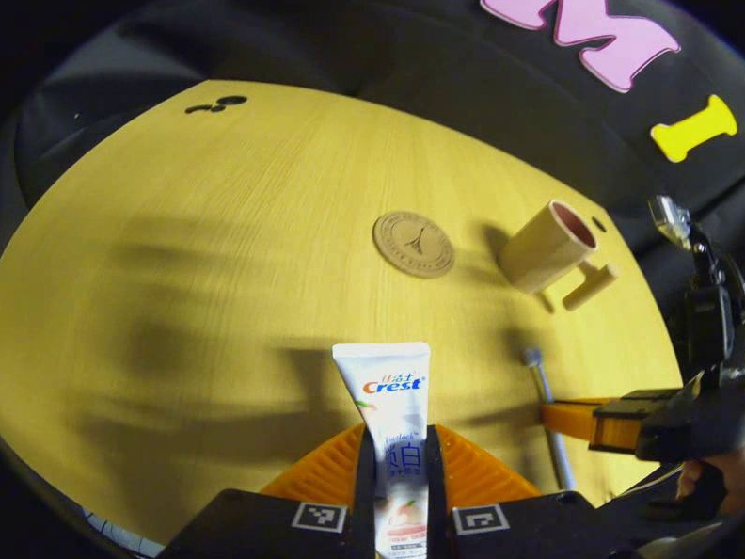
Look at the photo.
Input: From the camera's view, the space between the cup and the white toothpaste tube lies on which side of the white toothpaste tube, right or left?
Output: Right
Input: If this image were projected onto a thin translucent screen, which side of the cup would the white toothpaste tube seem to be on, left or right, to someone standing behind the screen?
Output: Right
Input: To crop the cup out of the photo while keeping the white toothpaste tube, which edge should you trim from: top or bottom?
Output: Top
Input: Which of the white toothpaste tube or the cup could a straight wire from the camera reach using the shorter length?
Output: The white toothpaste tube
